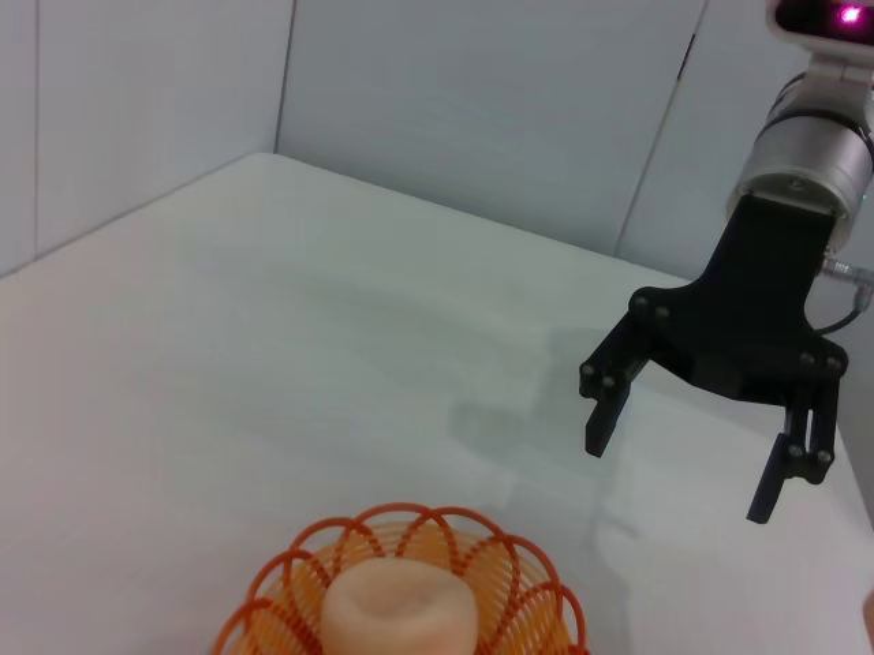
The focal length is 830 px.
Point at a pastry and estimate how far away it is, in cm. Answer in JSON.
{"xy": [395, 613], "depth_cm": 31.2}
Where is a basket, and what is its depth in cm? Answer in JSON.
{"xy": [273, 590], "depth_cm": 32.3}
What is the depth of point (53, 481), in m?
0.407
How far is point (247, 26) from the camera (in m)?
0.759
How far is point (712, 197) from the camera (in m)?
0.835
